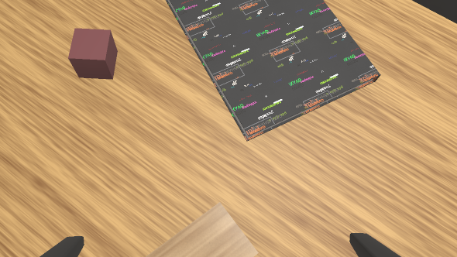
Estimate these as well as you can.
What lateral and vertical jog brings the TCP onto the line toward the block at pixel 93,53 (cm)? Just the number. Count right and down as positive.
[-9.7, -6.9]
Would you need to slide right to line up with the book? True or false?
True.
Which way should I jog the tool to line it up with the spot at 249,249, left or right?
right
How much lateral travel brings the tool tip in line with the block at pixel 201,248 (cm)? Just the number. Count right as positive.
-0.8
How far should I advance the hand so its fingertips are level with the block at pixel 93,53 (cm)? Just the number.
17.4
